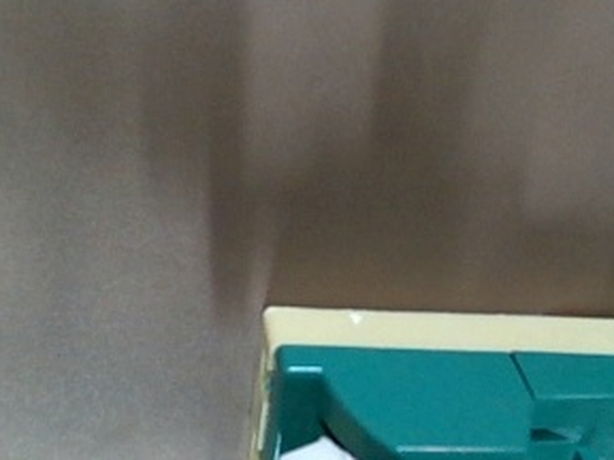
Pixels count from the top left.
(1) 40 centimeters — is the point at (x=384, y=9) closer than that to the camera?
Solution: Yes.
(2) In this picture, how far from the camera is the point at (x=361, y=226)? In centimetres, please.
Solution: ~17.8 centimeters.
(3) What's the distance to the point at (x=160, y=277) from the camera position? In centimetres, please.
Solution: ~17.6 centimeters.
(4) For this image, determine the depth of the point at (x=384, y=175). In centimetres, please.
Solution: ~17.3 centimeters.
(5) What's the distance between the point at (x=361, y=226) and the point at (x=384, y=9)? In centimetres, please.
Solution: ~4.5 centimeters.
